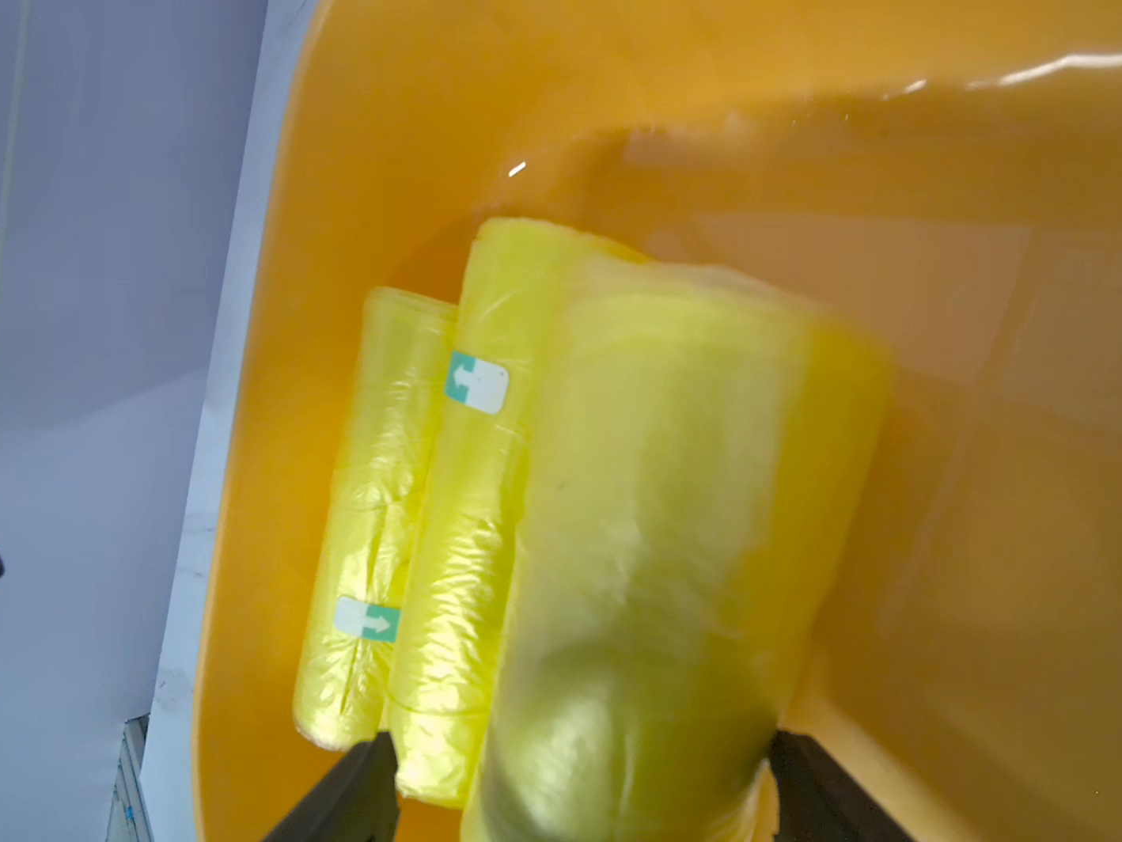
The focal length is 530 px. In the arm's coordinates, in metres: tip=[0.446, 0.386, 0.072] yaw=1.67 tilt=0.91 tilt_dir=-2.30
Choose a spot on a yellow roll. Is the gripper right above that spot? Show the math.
Yellow roll: pixel (665, 534)
Going straight down, the gripper lands at: (579, 768)
Offset right in the picture ≈ 0.023 m
Offset up in the picture ≈ 0.038 m
Picture right, in the arm's axes = (cos(yaw), sin(yaw)) = (cos(1.67), sin(1.67)) = (-0.099, 0.995)
Picture up, in the arm's axes = (-sin(yaw), cos(yaw)) = (-0.995, -0.099)
Move = offset right × picture right + offset up × picture up = 0.023 × (-0.099, 0.995) + 0.038 × (-0.995, -0.099) = (-0.040, 0.019) m
New position = tip + move = (0.446, 0.386) + (-0.040, 0.019) = (0.406, 0.405) m
Length of the move = √((-0.040)² + 0.019²) = 0.044 m
Lined up (within 0.02 m)? 0.044 ≥ 0.02, so no
